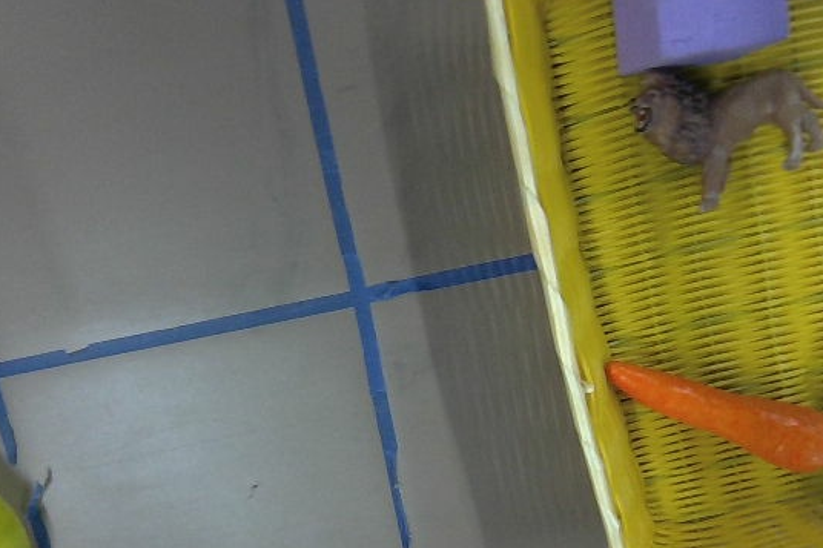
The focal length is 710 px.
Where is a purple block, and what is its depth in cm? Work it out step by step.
Pixel: (662, 31)
Endpoints: (618, 36), (786, 36)
Size in the image = 786 - 618 = 168 px
Actual size ≈ 7.9 cm
Depth = focal length · actual size / size in the image = 710 · 7.9 / 168 = 33.4 cm
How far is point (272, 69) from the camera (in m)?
0.41
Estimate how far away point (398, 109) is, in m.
0.41
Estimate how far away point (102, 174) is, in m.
0.42
